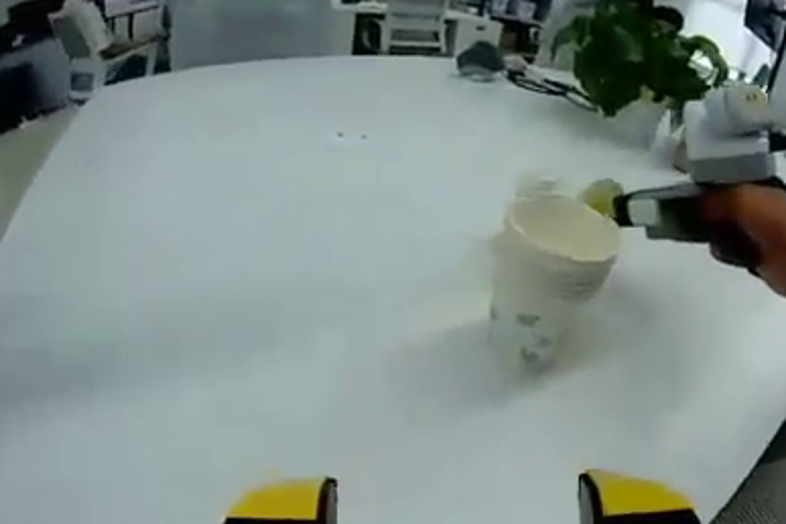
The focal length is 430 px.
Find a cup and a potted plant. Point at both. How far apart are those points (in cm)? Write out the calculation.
Cup: at (557, 269), depth ≈ 24.2 cm
Potted plant: at (634, 57), depth ≈ 67.1 cm
Gap across the image ≈ 49.3 cm
Depth gap = 67.1 - 24.2 = 42.9 cm
Total distance = sqrt(gap across the image^2 + depth gap^2) = sqrt(49.3^2 + 42.9^2) = 65.4 cm
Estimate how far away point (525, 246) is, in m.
0.248
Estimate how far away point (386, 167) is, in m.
0.526
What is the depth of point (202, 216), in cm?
38.7
